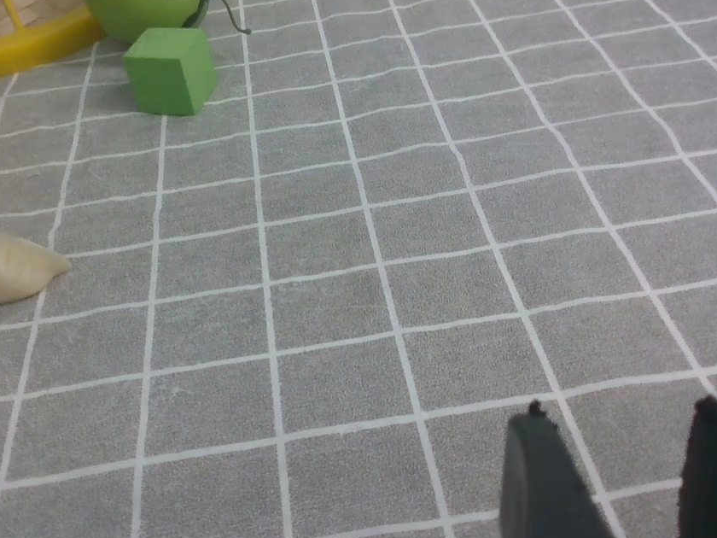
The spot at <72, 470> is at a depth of 0.259 meters.
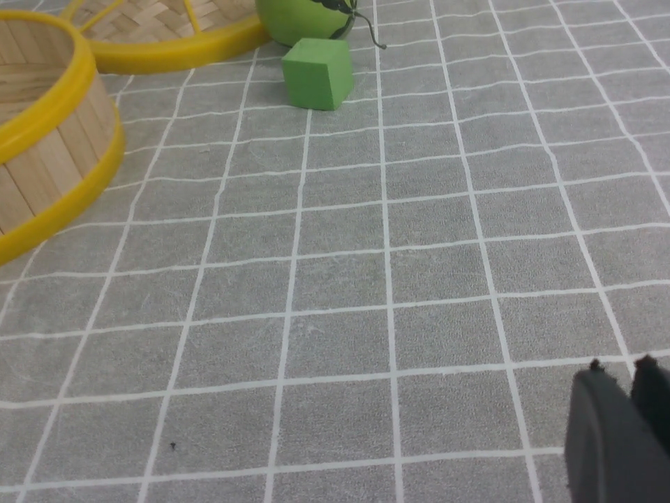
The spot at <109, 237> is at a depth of 0.363 meters.
